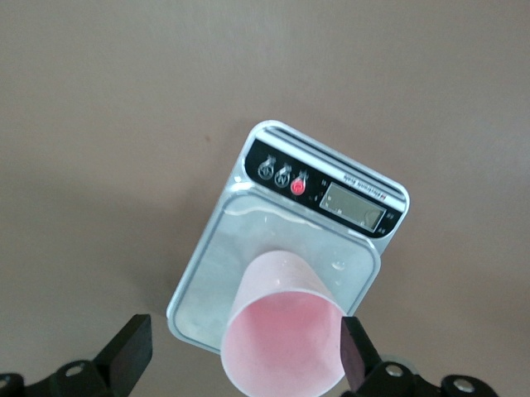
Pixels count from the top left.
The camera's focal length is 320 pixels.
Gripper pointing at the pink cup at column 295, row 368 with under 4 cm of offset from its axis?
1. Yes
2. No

2. No

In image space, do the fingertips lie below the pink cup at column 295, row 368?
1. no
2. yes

1. no

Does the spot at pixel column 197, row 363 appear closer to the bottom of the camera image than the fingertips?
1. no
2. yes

2. yes

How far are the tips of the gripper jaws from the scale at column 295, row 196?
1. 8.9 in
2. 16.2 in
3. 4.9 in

3. 4.9 in

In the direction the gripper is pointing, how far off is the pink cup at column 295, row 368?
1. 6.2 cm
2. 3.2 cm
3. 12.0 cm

2. 3.2 cm

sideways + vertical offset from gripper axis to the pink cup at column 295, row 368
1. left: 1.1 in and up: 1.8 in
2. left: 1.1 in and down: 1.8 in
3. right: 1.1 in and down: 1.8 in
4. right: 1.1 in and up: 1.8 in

3. right: 1.1 in and down: 1.8 in

